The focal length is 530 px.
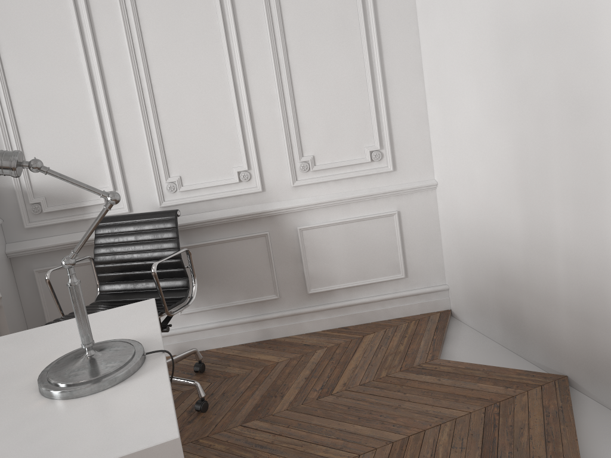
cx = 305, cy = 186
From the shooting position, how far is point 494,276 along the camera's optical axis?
270 centimetres

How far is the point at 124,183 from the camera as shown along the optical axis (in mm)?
2952

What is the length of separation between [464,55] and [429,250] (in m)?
1.16

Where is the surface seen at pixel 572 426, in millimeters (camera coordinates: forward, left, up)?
(2015, -1020, -920)

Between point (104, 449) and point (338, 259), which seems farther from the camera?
point (338, 259)

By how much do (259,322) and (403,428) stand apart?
119cm

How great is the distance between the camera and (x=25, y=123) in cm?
287

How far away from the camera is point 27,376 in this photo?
1439 millimetres

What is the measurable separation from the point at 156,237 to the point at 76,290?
4.18ft

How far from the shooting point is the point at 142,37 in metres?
2.84

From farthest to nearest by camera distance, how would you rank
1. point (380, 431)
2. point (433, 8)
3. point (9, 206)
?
point (9, 206)
point (433, 8)
point (380, 431)

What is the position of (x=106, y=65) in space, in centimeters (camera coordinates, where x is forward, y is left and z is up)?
(285, 107, 65)

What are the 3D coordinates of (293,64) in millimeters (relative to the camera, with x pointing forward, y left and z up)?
(2904, 64, 673)

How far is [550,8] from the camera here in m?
2.03

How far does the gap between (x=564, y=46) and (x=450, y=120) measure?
33.1 inches

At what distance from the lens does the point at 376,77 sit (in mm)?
2937

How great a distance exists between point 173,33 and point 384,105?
1215 millimetres

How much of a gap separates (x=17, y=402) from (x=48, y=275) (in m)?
1.23

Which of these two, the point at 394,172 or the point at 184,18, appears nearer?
the point at 184,18

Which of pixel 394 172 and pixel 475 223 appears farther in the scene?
pixel 394 172

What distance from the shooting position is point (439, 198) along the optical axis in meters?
3.05

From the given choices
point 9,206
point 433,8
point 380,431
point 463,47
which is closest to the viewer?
point 380,431

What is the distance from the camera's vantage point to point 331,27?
2886 mm
